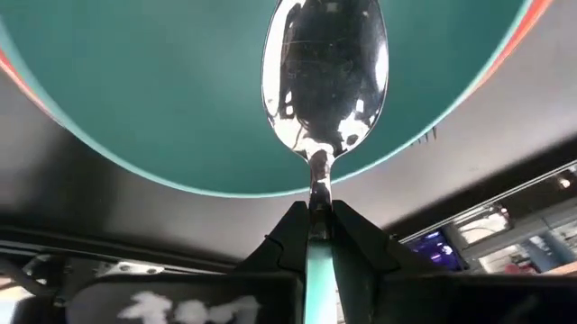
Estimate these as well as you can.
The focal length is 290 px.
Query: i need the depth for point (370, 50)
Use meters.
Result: 0.093 m
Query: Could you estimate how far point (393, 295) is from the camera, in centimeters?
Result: 5.1 cm
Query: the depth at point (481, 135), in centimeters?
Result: 31.4 cm
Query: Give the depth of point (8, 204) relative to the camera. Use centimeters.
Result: 23.3 cm
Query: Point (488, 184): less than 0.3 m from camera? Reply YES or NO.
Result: NO
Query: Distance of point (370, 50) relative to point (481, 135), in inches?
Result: 11.3 in
